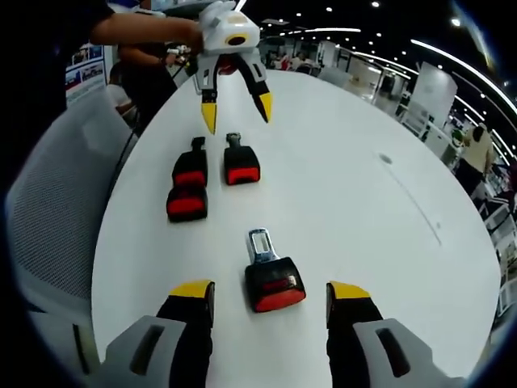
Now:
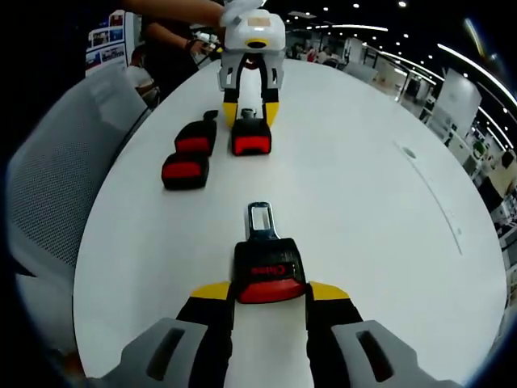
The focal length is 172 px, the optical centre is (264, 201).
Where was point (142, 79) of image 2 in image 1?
[121, 98]
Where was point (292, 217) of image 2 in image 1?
[286, 238]
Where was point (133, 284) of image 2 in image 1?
[156, 311]
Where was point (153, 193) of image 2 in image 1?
[158, 225]
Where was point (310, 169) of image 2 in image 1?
[296, 191]
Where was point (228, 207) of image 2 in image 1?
[230, 234]
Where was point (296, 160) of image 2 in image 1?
[283, 184]
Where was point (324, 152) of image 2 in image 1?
[307, 172]
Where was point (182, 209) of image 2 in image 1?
[190, 240]
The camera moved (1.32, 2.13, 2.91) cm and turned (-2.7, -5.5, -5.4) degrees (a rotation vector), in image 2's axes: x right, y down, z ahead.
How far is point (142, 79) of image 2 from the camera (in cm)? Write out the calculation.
In image 1: (121, 98)
Lens distortion: too large to triangulate
Estimated depth: about 103.2 cm
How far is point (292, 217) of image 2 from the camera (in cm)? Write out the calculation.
In image 1: (286, 238)
Lens distortion: small
Corrected for the turn = (286, 238) rotated by (2.7, 5.5, 5.4) degrees = (299, 233)
Shift in y = 233 - 217 = 16 px
Pixels from centre = 233 - 201 = 32 px
Depth = (focal length * move down - pixels from centre * move ahead) / shift = (172 * 2.13 - 32 * 2.91) / 16 = (366.36 - 93.12) / 16 = 273.24 / 16 = 17.1 cm
